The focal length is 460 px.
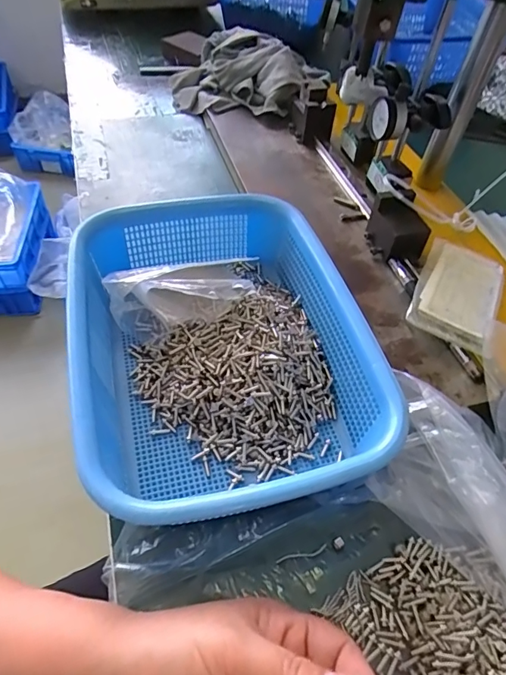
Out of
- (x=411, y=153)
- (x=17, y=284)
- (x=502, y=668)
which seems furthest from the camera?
(x=17, y=284)

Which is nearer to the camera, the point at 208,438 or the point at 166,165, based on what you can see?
the point at 208,438

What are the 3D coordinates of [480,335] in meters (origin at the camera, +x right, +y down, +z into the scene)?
(0.187, -0.002, 0.377)

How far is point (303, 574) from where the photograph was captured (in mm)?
299

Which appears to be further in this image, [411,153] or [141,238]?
[411,153]

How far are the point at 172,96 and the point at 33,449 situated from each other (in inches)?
35.54

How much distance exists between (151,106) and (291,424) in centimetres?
58.2

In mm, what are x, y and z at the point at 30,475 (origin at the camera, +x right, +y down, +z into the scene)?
(-527, 328, 1087)

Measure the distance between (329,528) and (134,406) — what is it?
0.572ft

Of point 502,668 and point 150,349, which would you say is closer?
point 502,668

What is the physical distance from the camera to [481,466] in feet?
0.897

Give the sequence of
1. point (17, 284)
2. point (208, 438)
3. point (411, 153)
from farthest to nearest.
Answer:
1. point (17, 284)
2. point (411, 153)
3. point (208, 438)

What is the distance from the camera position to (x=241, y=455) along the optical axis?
0.340 m

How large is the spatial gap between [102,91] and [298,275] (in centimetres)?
54.3

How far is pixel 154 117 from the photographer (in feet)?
2.282

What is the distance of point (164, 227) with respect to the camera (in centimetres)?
44.2

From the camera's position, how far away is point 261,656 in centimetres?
21.0

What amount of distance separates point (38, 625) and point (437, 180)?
0.570 m

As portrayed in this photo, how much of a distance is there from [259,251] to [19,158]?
2004 millimetres

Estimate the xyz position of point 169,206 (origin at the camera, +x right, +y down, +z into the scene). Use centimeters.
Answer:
(-8.0, -12.4, 43.7)

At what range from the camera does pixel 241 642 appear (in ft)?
0.706

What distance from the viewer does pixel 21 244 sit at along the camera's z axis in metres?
1.408

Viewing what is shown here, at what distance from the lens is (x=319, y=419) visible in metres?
0.361
